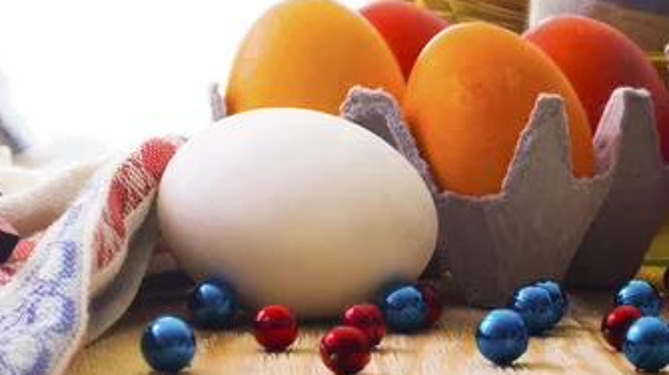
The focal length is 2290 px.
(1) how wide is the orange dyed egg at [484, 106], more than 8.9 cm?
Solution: No
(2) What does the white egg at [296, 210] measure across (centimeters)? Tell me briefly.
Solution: The white egg at [296, 210] is approximately 4.2 cm in width.
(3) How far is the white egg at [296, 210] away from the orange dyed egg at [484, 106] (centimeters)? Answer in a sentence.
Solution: The vector from the white egg at [296, 210] to the orange dyed egg at [484, 106] has a length of 5.1 cm.
